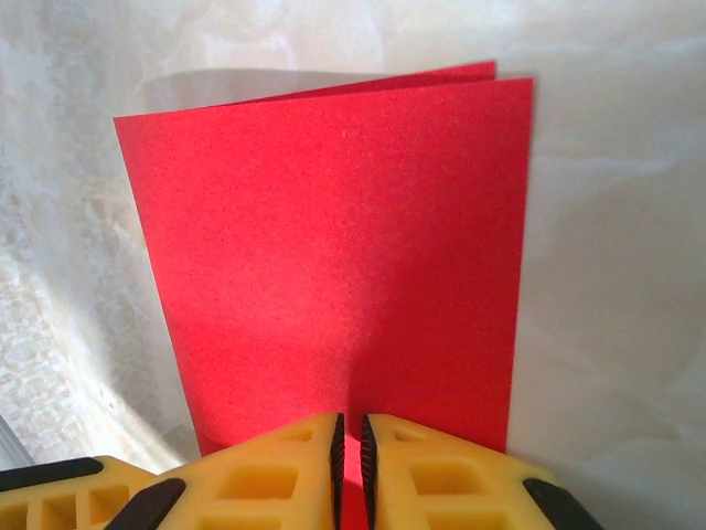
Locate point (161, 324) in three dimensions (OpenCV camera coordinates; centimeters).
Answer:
(-6.4, 1.8, 14.5)

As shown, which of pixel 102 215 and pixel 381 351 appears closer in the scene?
pixel 381 351

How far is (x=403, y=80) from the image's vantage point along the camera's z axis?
0.066 metres

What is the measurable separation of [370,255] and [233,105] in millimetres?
44

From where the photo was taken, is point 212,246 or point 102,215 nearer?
point 212,246

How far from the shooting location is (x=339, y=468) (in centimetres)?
8.8

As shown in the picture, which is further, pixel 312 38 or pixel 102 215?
pixel 102 215

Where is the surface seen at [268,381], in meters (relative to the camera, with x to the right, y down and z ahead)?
(-0.022, 0.029, 0.111)

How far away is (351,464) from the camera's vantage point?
0.100m

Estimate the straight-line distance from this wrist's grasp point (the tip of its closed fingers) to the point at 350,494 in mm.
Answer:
20

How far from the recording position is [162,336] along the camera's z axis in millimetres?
147

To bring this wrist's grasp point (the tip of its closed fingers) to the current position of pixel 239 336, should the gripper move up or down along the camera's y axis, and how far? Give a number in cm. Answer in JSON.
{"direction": "up", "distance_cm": 1.8}

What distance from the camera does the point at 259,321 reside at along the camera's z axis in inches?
4.16

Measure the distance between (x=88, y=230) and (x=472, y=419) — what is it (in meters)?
0.154

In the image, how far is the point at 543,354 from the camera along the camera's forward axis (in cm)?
6.5

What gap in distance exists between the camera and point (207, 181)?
10.2 centimetres

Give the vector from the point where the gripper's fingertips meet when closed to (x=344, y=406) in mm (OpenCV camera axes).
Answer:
(-3, -5, 3)

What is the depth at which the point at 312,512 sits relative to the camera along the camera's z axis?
0.056 meters

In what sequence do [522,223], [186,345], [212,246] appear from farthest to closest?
1. [186,345]
2. [212,246]
3. [522,223]

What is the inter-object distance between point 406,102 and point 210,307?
79 millimetres

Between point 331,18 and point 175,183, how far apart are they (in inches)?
2.40

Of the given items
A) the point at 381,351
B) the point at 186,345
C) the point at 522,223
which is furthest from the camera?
the point at 186,345

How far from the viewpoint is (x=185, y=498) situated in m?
0.059

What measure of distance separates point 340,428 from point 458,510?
1.32 inches

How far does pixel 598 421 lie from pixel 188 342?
4.36 inches

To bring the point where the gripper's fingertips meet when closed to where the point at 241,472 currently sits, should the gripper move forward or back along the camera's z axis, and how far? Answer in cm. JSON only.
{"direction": "back", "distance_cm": 2.4}

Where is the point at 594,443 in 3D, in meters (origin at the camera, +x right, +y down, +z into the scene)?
(0.036, 0.026, 0.063)
